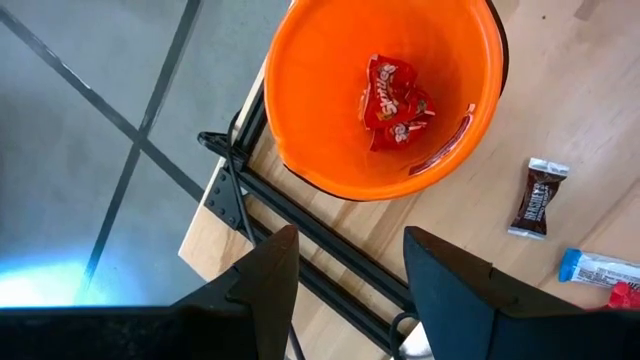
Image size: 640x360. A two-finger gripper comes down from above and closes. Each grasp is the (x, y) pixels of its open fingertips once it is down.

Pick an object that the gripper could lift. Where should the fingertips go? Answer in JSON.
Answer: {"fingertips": [[508, 194], [565, 206]]}

